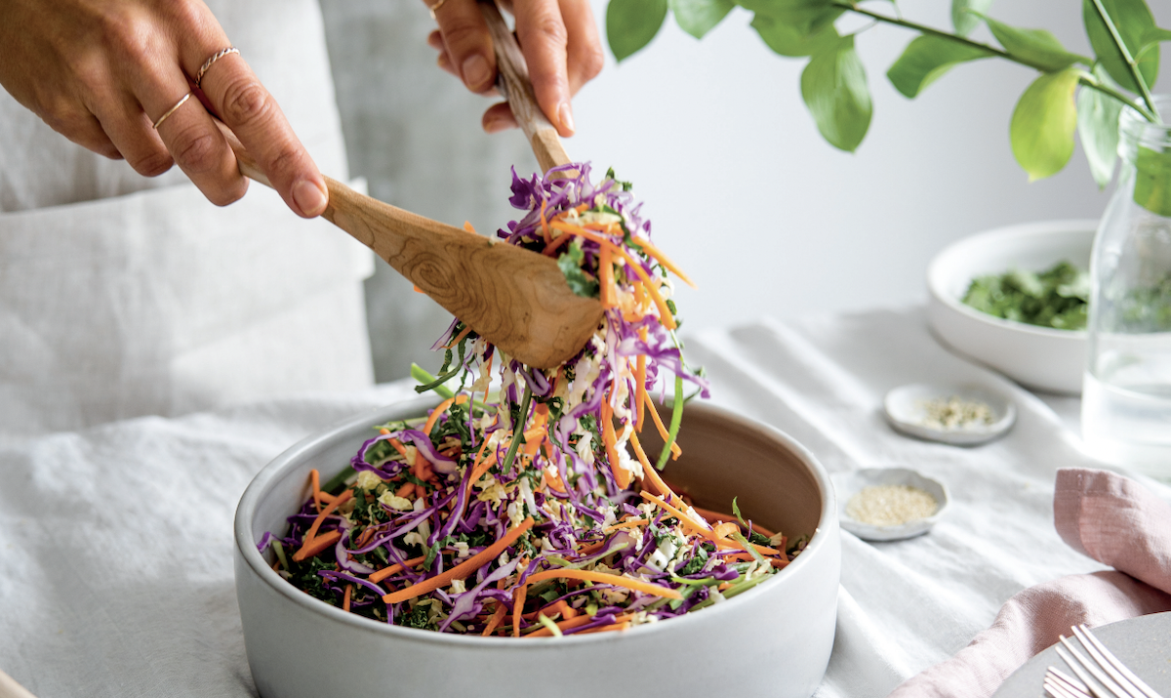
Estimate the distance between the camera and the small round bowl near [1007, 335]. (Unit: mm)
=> 931 mm
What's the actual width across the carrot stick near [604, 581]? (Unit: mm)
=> 4 mm
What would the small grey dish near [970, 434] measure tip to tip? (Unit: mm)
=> 82 mm
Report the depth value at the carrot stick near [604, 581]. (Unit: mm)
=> 629 mm
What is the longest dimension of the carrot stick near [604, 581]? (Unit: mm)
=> 65 mm
